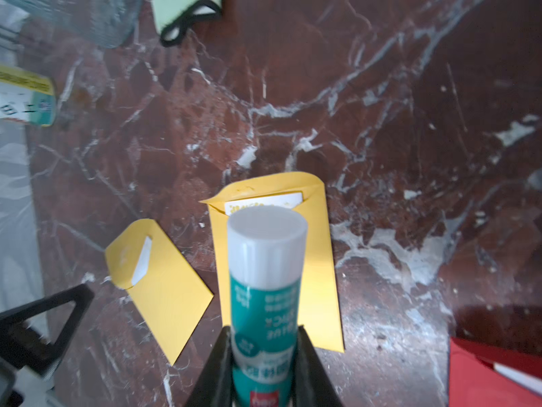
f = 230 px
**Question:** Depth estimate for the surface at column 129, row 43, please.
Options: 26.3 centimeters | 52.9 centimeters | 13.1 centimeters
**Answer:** 26.3 centimeters

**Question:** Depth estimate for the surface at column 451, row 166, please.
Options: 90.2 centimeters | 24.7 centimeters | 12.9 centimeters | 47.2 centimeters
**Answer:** 12.9 centimeters

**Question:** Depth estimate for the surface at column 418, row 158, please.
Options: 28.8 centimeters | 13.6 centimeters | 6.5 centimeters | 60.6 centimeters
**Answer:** 13.6 centimeters

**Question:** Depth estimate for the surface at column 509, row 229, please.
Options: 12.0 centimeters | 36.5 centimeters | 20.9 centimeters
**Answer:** 12.0 centimeters

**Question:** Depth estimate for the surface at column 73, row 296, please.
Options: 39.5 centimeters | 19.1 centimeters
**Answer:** 19.1 centimeters

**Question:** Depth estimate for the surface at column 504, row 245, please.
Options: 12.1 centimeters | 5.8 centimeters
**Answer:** 12.1 centimeters

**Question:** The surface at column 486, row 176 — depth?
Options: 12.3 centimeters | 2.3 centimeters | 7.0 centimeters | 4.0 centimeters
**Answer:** 12.3 centimeters

